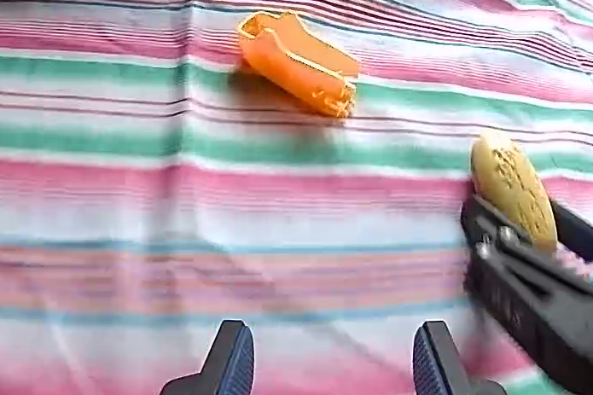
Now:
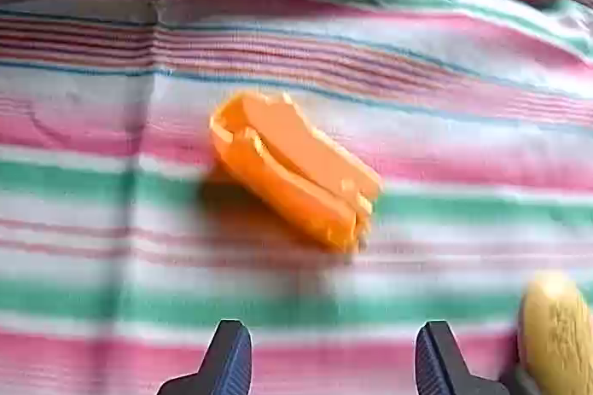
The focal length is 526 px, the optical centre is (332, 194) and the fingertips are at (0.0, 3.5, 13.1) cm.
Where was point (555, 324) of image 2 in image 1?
[498, 160]
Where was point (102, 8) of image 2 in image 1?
out of view
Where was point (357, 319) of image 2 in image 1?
[350, 159]
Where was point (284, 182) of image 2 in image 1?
[293, 65]
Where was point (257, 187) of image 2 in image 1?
[273, 74]
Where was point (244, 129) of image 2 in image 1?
[264, 29]
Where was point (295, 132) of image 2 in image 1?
[300, 36]
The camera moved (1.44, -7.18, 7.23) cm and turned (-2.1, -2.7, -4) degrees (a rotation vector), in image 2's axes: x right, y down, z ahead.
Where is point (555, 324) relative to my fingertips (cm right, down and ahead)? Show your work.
In image 1: (498, 160)
Lens distortion: too large to triangulate
Depth ≈ 19.2 cm
Right of the camera ≈ 8.9 cm
Down from the camera ≈ 5.2 cm
Offset = (right, down, depth) - fingertips = (8.9, 5.2, 19.2) - (0.0, 3.5, 13.1) = (8.9, 1.7, 6.1) cm
Is that point where the fingertips would close? no
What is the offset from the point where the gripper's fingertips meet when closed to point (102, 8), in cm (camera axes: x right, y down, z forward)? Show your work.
In image 1: out of view, so can't triangulate
Depth ≈ 21.6 cm
Right of the camera ≈ -10.6 cm
Down from the camera ≈ -8.6 cm
Offset = (right, down, depth) - fingertips = (-10.6, -8.6, 21.6) - (0.0, 3.5, 13.1) = (-10.6, -12.1, 8.5) cm
Is that point where the fingertips would close? no
